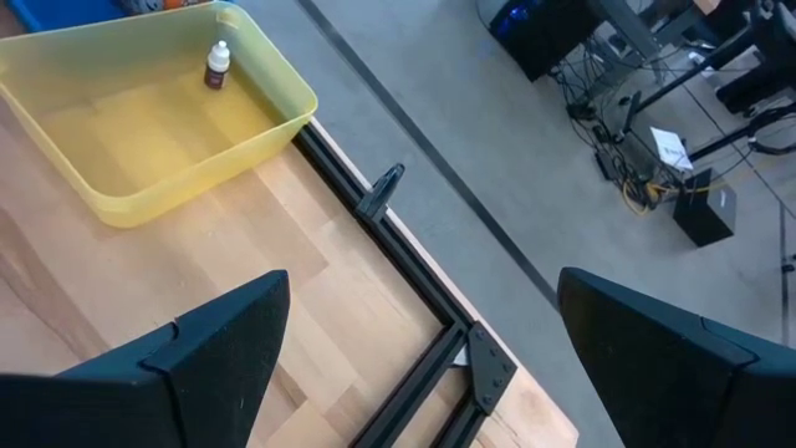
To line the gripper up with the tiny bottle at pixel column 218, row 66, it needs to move 165 mm left.
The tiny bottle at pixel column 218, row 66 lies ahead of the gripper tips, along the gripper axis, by 280 mm.
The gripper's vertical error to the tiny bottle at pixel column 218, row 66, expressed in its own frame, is 59 mm up.
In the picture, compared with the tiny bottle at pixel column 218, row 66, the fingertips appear lower.
